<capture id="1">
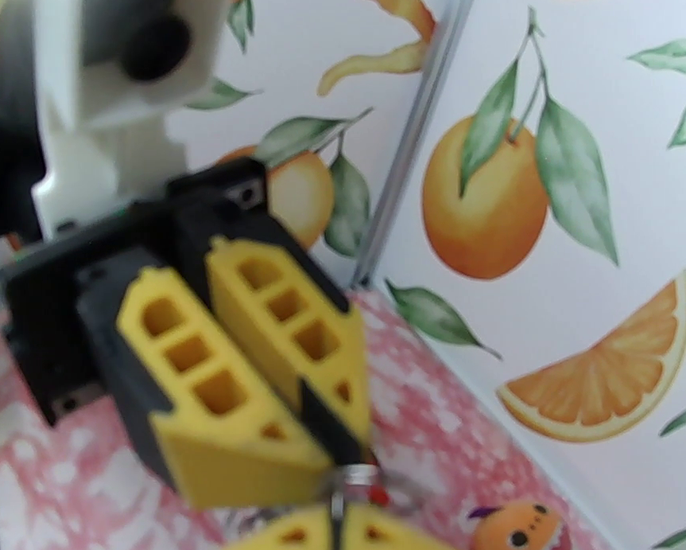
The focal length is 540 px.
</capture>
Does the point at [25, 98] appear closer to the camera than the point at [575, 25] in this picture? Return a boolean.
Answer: True
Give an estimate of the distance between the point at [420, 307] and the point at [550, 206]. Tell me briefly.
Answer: 33.2 centimeters
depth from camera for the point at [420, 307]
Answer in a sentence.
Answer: It's about 97.3 centimeters away.
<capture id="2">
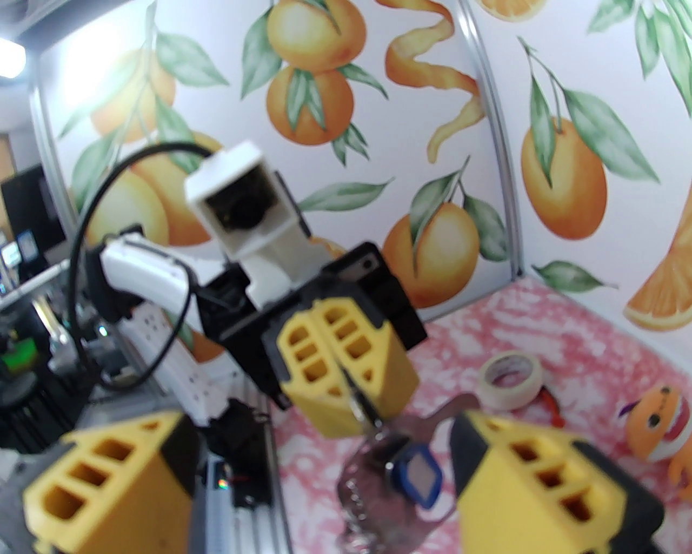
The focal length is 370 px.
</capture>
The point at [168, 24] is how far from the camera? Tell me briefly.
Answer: Depth: 57.9 centimeters.
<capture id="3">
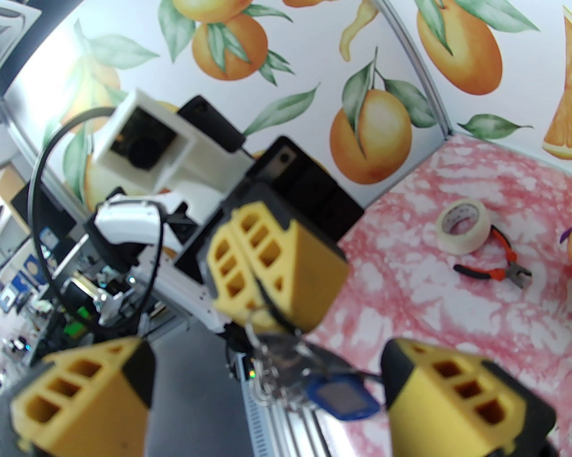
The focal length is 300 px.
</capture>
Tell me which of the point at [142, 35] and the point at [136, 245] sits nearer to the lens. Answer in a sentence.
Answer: It's the point at [136, 245].
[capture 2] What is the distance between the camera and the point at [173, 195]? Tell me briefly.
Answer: Approximately 69.7 centimeters.
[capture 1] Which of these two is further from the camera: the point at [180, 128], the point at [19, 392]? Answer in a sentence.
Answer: It would be the point at [180, 128].
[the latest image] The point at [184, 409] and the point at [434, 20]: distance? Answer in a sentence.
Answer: It's about 113.0 centimeters.
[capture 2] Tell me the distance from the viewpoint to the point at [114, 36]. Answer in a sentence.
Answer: It's 55.8 centimeters away.
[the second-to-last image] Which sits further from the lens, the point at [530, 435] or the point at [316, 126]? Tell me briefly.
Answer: The point at [316, 126], I'd say.
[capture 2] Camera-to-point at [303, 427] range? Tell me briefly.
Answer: Roughly 61.4 centimeters from the viewpoint.
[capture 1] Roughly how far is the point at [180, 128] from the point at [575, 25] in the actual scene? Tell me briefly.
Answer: roughly 60.9 centimeters
